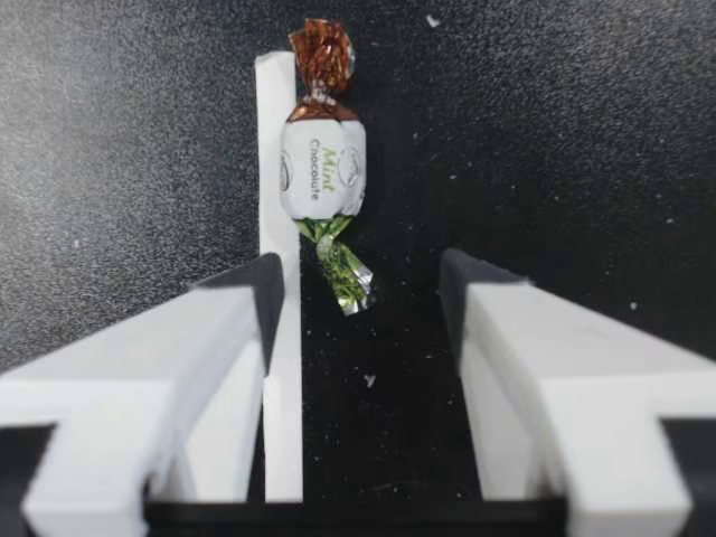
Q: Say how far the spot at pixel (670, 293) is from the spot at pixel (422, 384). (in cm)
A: 6.0 centimetres
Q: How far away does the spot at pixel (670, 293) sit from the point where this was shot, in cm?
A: 16.1 centimetres
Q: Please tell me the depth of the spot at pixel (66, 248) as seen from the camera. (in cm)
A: 15.9 centimetres
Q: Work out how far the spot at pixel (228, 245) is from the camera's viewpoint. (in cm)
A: 15.9 centimetres
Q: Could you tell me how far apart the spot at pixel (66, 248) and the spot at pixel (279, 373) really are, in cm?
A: 5.5 centimetres
